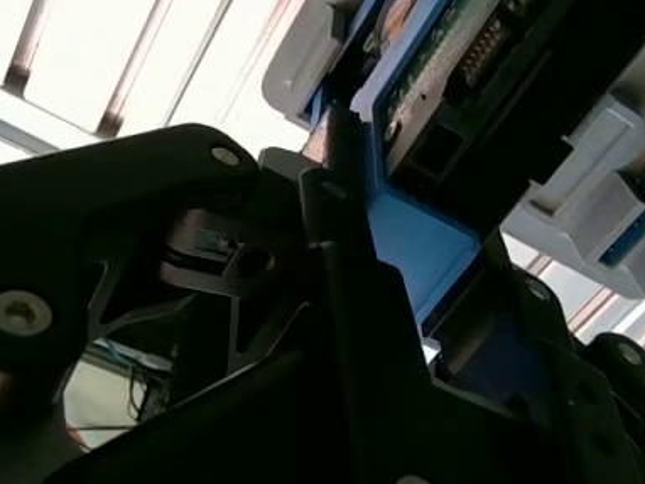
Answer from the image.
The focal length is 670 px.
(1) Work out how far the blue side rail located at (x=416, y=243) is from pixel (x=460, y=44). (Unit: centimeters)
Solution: 3.6 centimeters
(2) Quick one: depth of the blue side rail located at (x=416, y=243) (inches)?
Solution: 4.7 inches
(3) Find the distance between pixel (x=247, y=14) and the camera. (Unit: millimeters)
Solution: 254 millimeters
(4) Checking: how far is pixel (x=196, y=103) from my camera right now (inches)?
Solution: 10.8 inches
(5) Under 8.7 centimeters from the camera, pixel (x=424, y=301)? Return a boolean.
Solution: false
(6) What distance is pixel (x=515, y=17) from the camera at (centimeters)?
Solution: 10.2 centimeters
